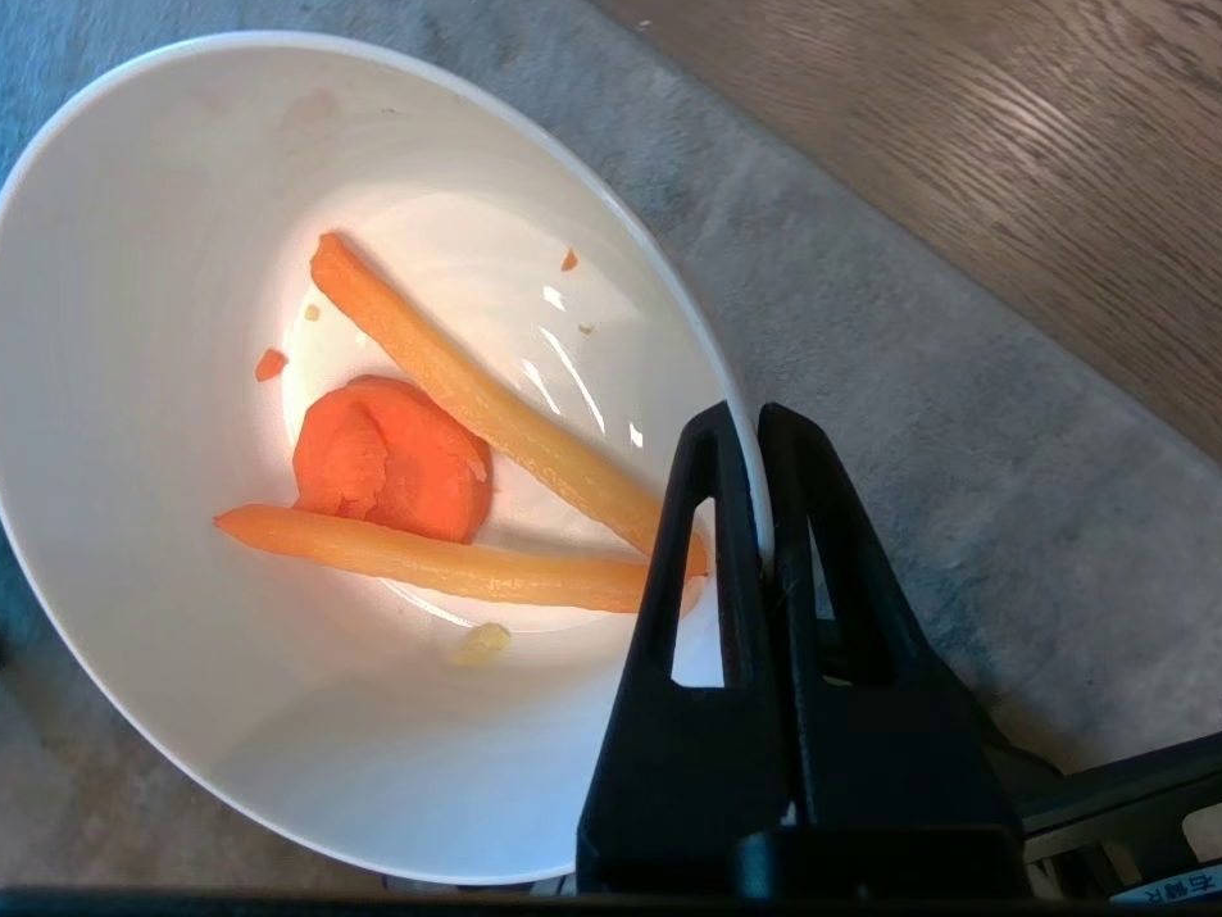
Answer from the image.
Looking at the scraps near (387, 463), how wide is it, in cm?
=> It measures about 2.6 centimetres.
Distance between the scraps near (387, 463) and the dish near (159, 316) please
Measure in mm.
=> Straight line: 44 millimetres.
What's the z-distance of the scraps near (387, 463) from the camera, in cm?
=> 15.0 centimetres or so.
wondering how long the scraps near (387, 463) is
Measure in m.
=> It's 0.037 metres long.
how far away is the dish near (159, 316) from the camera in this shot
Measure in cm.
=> I'd say 13.7 centimetres.
